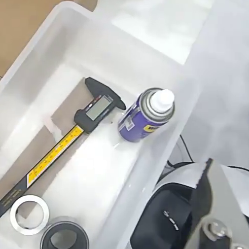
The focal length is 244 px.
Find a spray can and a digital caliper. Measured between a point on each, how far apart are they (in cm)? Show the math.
Spray can: pixel (144, 118), depth ≈ 27.1 cm
Digital caliper: pixel (69, 140), depth ≈ 33.9 cm
Offset in the image plane ≈ 9.3 cm
Depth offset = 33.9 - 27.1 = 6.8 cm
Total distance = sqrt(offset in the image plane^2 + depth offset^2) = sqrt(9.3^2 + 6.8^2) = 11.5 cm
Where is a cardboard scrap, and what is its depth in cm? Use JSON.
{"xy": [64, 113], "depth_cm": 35.6}
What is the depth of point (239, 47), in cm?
132.5
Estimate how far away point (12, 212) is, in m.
0.304
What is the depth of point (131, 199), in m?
0.294
